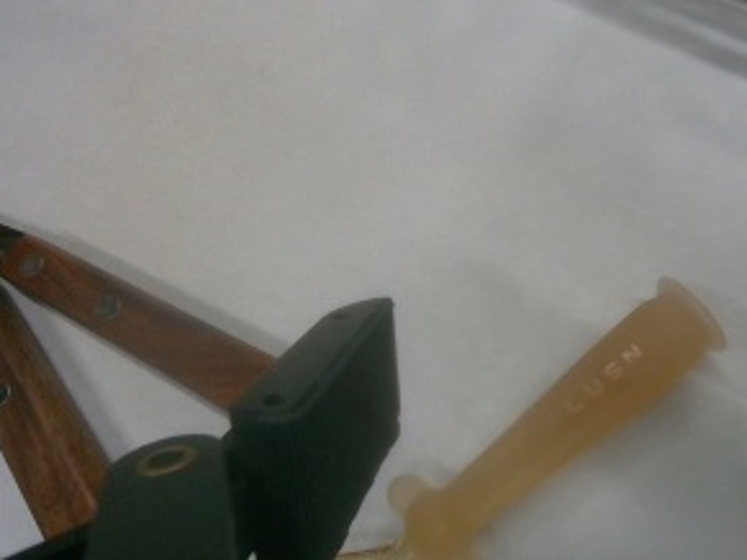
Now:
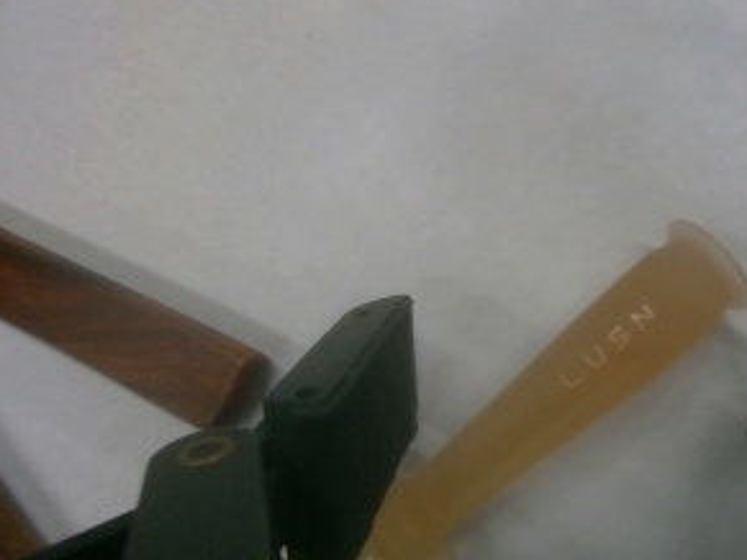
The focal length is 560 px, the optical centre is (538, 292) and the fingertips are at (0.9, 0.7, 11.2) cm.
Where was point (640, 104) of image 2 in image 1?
[637, 183]
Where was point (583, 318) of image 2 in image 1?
[586, 357]
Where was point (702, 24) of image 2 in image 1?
[689, 118]
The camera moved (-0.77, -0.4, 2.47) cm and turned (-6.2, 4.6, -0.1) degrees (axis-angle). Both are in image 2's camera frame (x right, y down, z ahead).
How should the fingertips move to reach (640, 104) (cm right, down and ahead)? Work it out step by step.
In image 1: (637, 183)
Lens distortion: small
With the camera's turn undone = (637, 183) rotated by (6.2, -4.6, 0.1) degrees = (593, 120)
Shift in x = 593 - 640 = -47 px
Pixels from centre = 593 - 538 = 55 px
Depth = (focal length × move right - pixels from centre × move ahead) / shift = (560 × (-0.77) - 55 × 2.47) / (-47) = (-431.2 - 135.85) / (-47) = -567.05 / (-47) = 12.1 cm
Right of the camera = (x - centre x) × depth / focal length = (640 - 538) × 12.1 / 560 = 2.2 cm
Down from the camera = (y - centre y) × depth / focal length = (104 - 292) × 12.1 / 560 = -4.1 cm
Offset = (right, down, depth) - fingertips = (2.2, -4.1, 12.1) - (0.9, 0.7, 11.2) = (1.3, -4.8, 0.9) cm
If I closed now, would that point be between the fingertips? no
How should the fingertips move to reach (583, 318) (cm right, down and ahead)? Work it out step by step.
In image 1: (586, 357)
Lens distortion: small
With the camera's turn undone = (586, 357) rotated by (6.2, -4.6, 0.1) degrees = (541, 296)
Shift in x = 541 - 583 = -42 px
Pixels from centre = 541 - 538 = 3 px
Depth = (focal length × move right - pixels from centre × move ahead) / shift = (560 × (-0.77) - 3 × 2.47) / (-42) = (-431.2 - 7.41) / (-42) = -438.61 / (-42) = 10.4 cm
Right of the camera = (x - centre x) × depth / focal length = (583 - 538) × 10.4 / 560 = 0.8 cm
Down from the camera = (y - centre y) × depth / focal length = (318 - 292) × 10.4 / 560 = 0.5 cm
Offset = (right, down, depth) - fingertips = (0.8, 0.5, 10.4) - (0.9, 0.7, 11.2) = (-0.1, -0.2, -0.8) cm
If I closed now, would that point be between the fingertips? yes
